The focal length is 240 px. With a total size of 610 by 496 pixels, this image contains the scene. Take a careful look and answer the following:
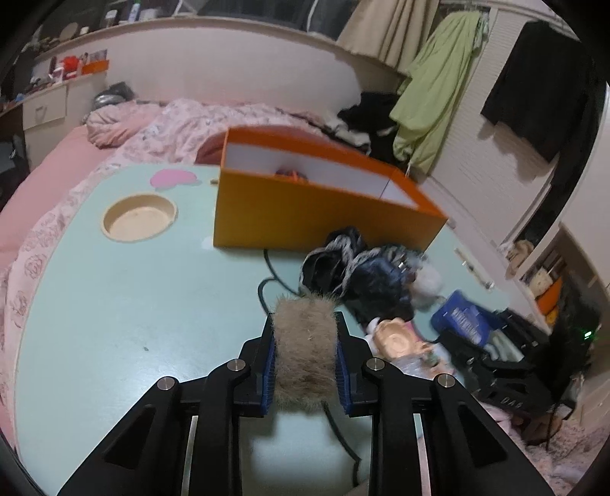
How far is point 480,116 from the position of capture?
28.72 inches

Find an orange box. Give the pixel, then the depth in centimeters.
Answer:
[305,206], 17.2 centimeters

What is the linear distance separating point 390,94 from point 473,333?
1486mm

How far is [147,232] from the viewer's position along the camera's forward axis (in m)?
0.168

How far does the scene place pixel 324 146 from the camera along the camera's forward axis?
0.270m

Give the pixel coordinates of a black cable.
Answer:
(260, 293)

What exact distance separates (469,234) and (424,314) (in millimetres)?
955

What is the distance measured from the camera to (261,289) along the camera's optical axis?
6.53 inches

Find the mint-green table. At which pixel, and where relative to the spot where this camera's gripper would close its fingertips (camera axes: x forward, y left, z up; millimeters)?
(114, 305), offset (-17, 122, 4)

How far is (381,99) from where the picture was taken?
43.42 inches

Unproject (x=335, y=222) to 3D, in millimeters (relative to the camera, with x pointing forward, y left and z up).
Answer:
(191, -25, 30)

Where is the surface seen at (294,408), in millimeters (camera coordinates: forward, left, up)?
(110, 6, -82)

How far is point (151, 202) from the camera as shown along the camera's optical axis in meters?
0.202

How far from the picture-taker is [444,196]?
1.015 m

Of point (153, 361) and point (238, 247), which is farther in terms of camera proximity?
point (238, 247)

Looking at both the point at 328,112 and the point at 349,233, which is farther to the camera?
the point at 328,112

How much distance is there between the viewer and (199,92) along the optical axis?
1.001 meters

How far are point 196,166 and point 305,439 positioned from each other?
0.316m

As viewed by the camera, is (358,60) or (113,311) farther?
(358,60)

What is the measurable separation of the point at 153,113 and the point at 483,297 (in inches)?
45.29
